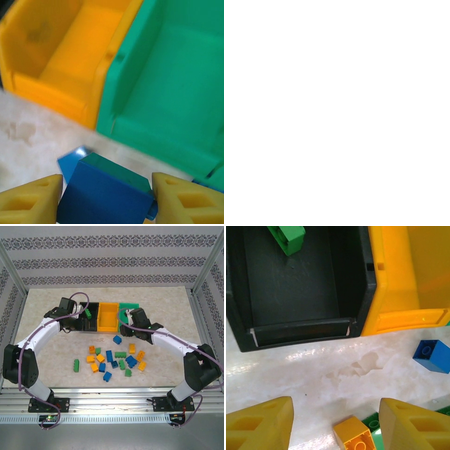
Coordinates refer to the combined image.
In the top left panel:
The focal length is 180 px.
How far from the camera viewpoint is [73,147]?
21.8 centimetres

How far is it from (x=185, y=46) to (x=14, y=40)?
7.72 inches

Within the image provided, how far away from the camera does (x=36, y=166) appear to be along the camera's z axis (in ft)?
0.71

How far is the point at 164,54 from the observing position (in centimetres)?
22.9

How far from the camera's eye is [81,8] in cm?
26.7

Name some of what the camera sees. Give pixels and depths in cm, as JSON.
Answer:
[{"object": "green bin", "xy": [177, 84], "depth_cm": 21.8}, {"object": "orange-yellow bin", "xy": [70, 51], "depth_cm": 25.0}, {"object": "blue brick", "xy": [103, 193], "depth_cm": 7.8}]

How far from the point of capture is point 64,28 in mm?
248

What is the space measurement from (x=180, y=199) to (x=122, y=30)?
13.2 cm

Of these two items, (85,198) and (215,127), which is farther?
(215,127)

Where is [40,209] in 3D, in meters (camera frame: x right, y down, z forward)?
(-0.025, 0.034, 0.062)

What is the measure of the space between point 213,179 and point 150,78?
0.12 metres

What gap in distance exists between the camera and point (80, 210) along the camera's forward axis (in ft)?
0.26

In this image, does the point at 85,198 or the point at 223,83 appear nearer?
the point at 85,198

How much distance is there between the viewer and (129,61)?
150mm

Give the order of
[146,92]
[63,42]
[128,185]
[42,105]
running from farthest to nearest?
[63,42]
[146,92]
[42,105]
[128,185]

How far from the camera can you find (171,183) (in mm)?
80

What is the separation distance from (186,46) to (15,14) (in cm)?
19.4

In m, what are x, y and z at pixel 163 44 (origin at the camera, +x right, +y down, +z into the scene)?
(0.064, -0.084, 0.232)
